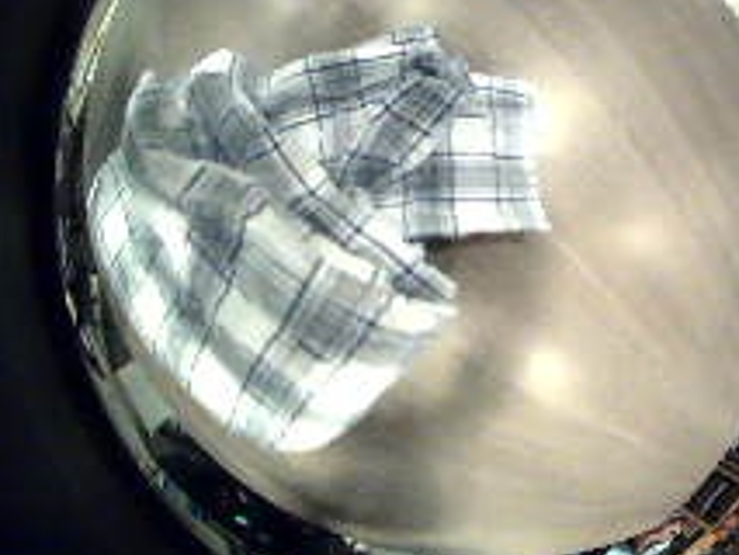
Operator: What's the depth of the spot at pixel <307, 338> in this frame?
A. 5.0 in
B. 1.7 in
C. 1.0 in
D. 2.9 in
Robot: A
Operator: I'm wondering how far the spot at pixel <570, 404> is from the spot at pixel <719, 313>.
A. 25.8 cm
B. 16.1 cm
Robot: A
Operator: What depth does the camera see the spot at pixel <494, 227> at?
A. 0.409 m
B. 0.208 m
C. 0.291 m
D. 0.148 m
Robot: D
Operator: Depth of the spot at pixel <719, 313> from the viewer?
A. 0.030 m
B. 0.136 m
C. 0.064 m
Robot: B
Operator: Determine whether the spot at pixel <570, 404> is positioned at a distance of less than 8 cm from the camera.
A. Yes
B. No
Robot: B
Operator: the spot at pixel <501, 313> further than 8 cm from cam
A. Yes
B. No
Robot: A
